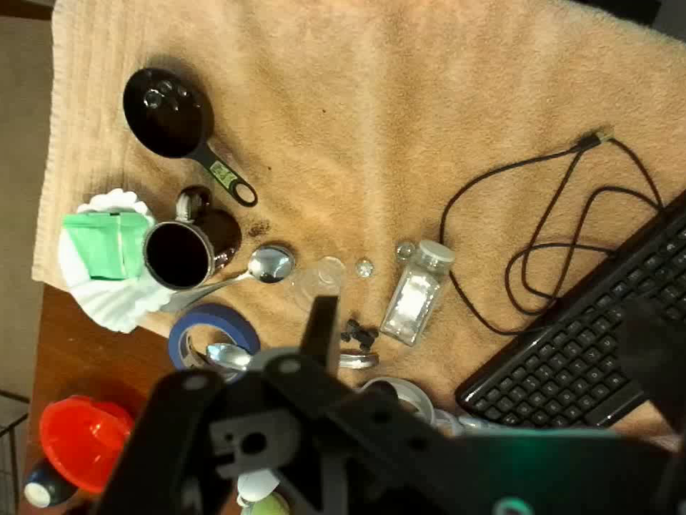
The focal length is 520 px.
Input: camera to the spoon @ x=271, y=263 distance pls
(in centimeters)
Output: Approximately 57.7 cm.
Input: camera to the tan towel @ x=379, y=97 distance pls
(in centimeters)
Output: Approximately 51.5 cm.
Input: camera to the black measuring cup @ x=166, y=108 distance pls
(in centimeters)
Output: Approximately 55.6 cm.
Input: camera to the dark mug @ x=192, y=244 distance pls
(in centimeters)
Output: Approximately 53.7 cm.
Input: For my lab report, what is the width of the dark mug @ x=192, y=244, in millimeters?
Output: Approximately 67 mm.
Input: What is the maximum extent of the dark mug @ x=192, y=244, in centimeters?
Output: Approximately 9.9 cm.
